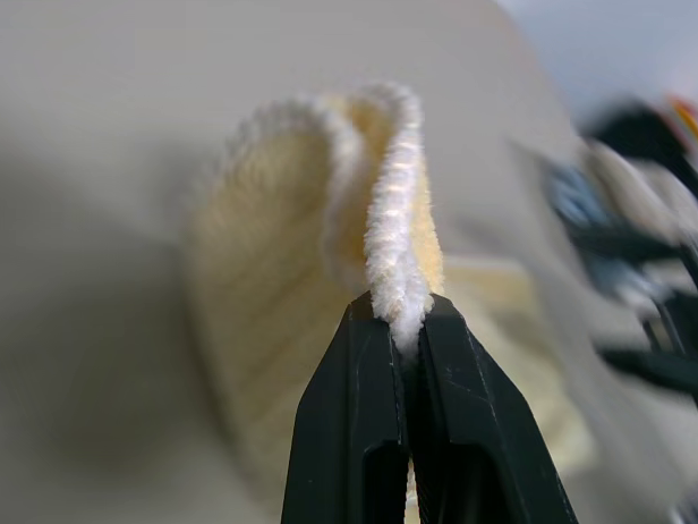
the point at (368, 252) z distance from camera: 3.3in
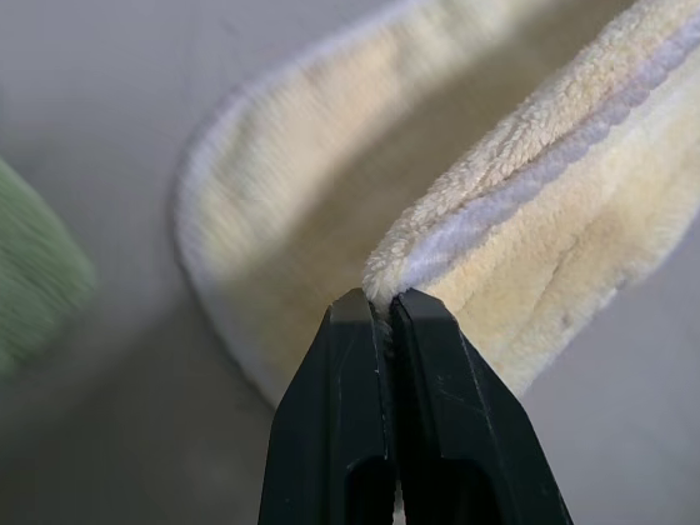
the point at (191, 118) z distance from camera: 6.2in
